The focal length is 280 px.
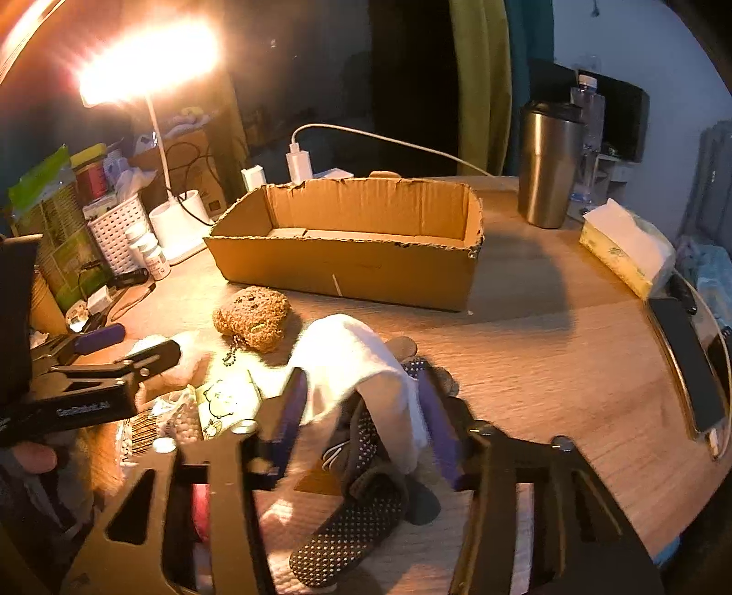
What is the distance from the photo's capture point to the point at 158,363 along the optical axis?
145 millimetres

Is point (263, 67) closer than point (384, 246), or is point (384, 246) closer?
point (384, 246)

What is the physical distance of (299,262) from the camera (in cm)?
23.4

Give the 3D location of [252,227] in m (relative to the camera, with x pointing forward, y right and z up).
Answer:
(0.328, -0.137, 0.090)

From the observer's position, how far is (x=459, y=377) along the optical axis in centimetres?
18.6

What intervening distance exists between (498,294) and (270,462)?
235 millimetres

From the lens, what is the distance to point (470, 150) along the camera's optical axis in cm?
77.3

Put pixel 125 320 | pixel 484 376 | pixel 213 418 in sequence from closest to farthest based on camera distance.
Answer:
pixel 213 418, pixel 484 376, pixel 125 320

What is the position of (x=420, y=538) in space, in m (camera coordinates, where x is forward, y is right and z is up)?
(0.111, 0.032, -0.131)

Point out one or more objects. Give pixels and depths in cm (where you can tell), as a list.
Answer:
- steel tumbler (548, 164): 25.4 cm
- white cloth (352, 361): 11.8 cm
- pink plush (201, 504)

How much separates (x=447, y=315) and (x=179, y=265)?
366 mm

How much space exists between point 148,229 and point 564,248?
591 mm

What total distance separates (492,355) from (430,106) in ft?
2.801

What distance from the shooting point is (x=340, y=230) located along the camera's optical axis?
343 millimetres

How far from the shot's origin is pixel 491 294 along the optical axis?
24.0 centimetres

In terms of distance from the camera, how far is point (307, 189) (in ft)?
1.051

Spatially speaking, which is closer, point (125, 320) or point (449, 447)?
point (449, 447)

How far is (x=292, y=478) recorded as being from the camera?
0.471 ft
